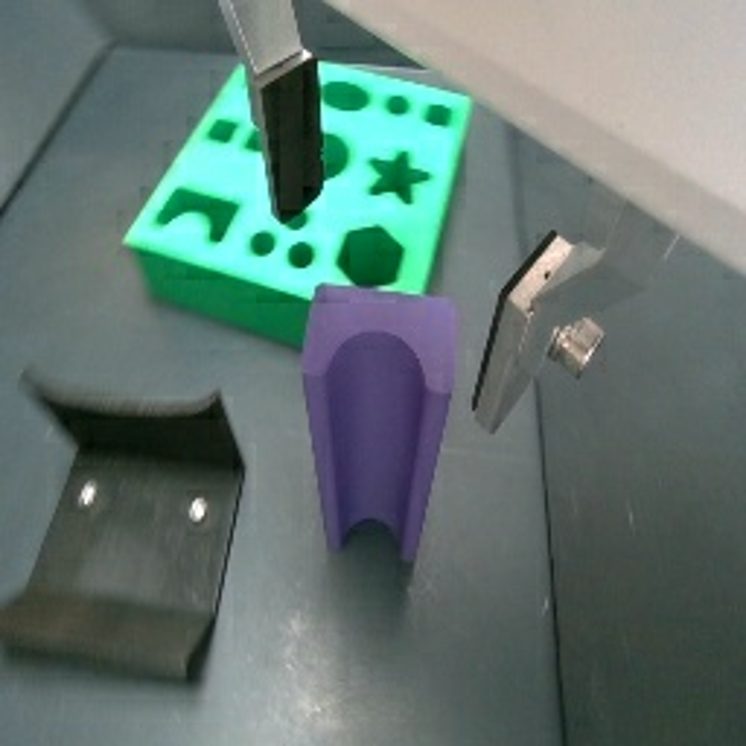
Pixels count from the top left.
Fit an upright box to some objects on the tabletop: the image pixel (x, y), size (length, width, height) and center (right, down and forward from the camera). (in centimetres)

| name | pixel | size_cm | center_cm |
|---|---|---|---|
| purple arch block | [377, 365] | [5.7, 3.7, 15.0] | [0.2, 3.3, 24.1] |

